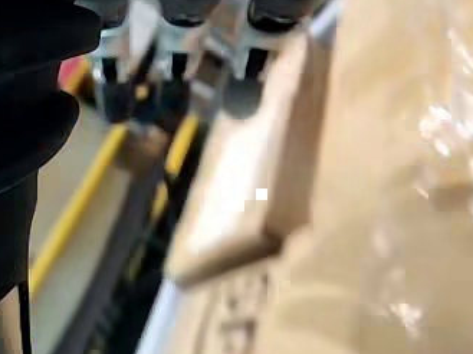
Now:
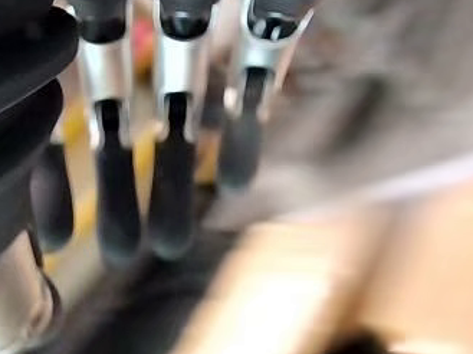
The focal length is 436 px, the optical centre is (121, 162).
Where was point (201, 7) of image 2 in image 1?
on the gripper
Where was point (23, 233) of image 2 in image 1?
on the gripper
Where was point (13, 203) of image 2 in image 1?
on the gripper
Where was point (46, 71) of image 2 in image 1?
on the gripper
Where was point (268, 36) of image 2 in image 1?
on the gripper
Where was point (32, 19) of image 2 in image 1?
on the gripper
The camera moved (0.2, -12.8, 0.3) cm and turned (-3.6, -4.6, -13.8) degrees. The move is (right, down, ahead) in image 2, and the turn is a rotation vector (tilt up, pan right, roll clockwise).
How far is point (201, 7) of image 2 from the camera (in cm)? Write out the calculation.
Match in image 1: it moves with the camera, so can't triangulate
Depth ~ 10.2 cm
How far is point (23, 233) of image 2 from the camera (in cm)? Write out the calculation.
Match in image 1: it moves with the camera, so can't triangulate
Depth ~ 8.6 cm
